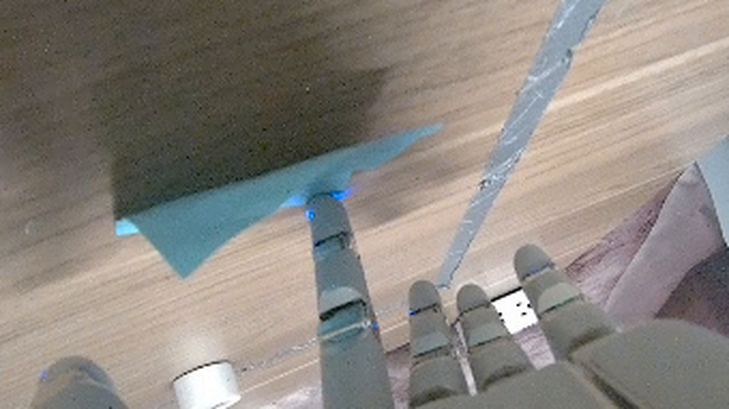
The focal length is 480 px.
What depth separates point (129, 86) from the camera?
0.354ft

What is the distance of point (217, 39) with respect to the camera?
10.6cm

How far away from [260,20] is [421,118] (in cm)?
6.9

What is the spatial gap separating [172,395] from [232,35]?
0.330 meters

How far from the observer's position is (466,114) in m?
0.170

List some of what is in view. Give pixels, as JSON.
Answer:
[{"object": "blue sticky note", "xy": [249, 206]}]

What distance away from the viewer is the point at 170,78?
11.0cm

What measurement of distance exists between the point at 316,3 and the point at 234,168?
56 mm

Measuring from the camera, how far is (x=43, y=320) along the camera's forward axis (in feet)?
0.592

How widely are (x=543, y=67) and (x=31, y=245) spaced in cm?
16.4

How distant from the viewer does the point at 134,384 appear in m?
0.296

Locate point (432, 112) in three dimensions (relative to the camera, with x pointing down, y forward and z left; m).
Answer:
(-0.027, 0.160, -0.023)

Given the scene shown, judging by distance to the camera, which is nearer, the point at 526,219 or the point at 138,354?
the point at 138,354

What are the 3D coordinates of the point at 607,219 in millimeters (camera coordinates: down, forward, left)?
(14, 440, -230)

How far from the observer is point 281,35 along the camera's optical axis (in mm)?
111

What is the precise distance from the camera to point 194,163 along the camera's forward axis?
0.450ft

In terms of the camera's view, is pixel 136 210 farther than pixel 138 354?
No

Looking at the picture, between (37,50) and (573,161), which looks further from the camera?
(573,161)
